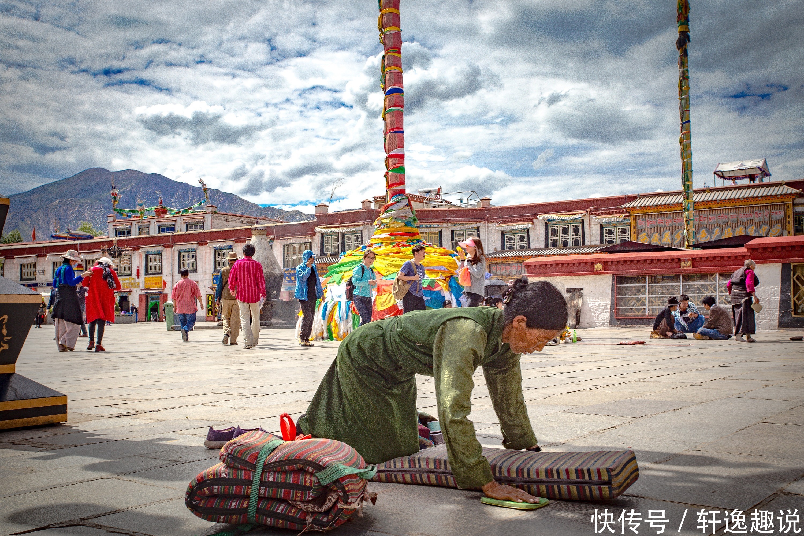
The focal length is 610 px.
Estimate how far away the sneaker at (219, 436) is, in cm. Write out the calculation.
Opposite edges: (204, 445), (235, 428)
Actual span parallel to the image plane ≈ 16.8 cm
Apparent span = √((235 − 204)² + (445 − 428)²) = 35 px
Depth = focal length × actual span ÷ apparent span = 610 × 16.8 ÷ 35 = 292.8 cm
